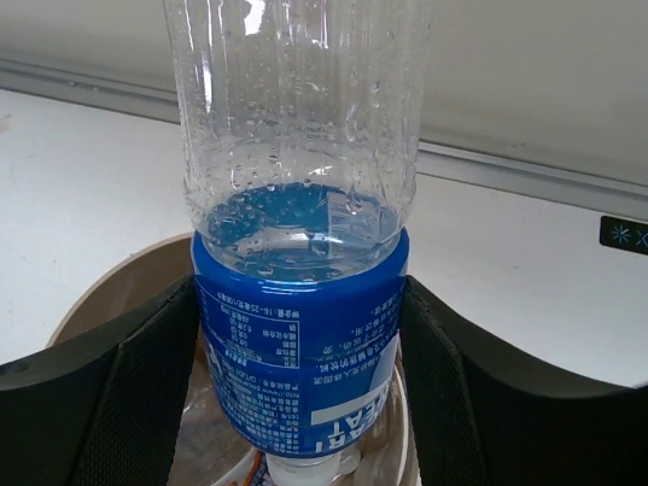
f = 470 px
Locate the bin with one point.
Answer: (x=115, y=287)
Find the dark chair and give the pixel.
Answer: I can't spot any dark chair.
Can you see the bottle? True or false?
Answer: True
Calculate the distance from the surface at (x=273, y=455) to the surface at (x=574, y=311). Answer in a sentence.
Answer: Measured point to point, the surface at (x=273, y=455) and the surface at (x=574, y=311) are 0.407 m apart.
Judging from the image, how far is the surface at (x=642, y=169) from the surface at (x=422, y=228)? Answer in a sentence.
Answer: A string stretched from the surface at (x=642, y=169) to the surface at (x=422, y=228) would measure 0.233 m.
